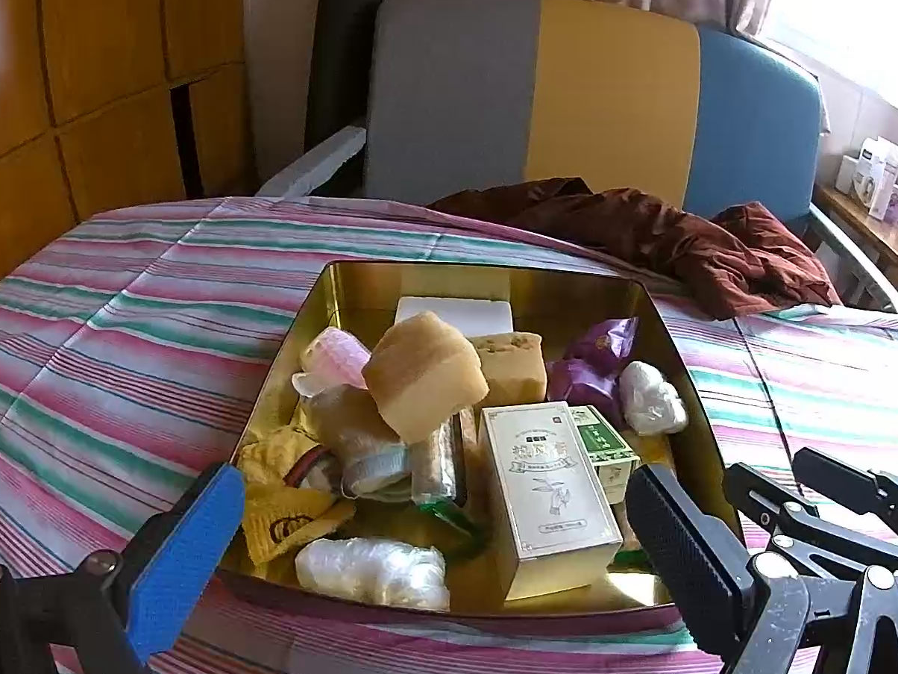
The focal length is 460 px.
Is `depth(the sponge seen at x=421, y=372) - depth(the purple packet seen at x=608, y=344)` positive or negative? negative
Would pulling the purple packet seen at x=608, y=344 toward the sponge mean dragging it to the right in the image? no
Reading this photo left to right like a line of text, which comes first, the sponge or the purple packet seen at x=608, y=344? the sponge
